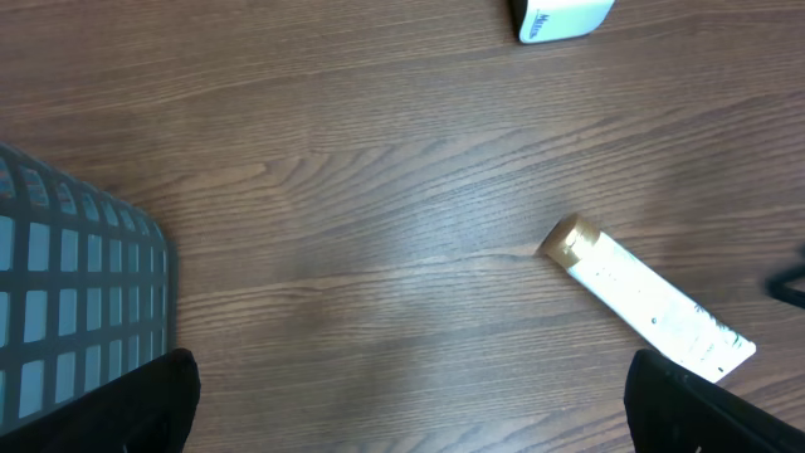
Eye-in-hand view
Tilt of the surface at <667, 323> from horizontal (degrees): 16
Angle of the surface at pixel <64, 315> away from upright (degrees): 8
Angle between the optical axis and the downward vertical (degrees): 8
